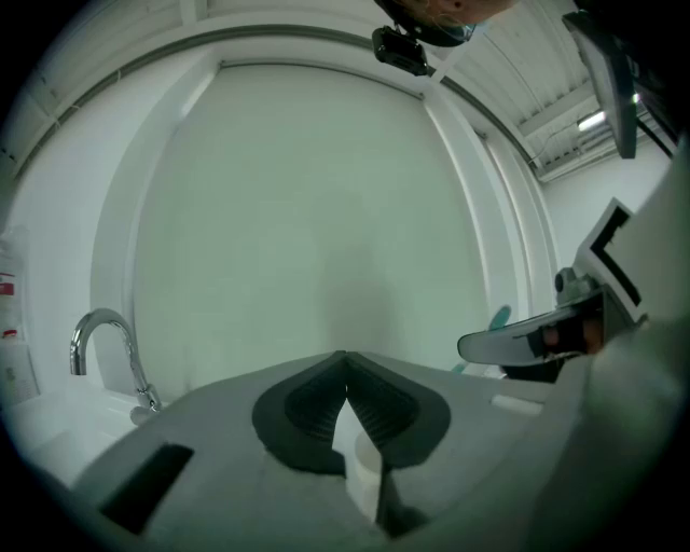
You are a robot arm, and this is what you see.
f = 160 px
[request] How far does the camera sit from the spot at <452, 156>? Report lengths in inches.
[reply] Somewhere near 32.5 inches.
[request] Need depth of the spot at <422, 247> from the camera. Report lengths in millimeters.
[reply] That's 597 millimeters.
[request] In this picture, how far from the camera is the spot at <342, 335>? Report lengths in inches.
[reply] Looks like 17.9 inches.
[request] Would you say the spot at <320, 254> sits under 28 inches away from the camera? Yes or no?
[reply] yes
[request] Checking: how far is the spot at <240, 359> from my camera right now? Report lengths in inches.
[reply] 14.2 inches from the camera.
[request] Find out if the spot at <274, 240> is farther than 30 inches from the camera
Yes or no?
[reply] no
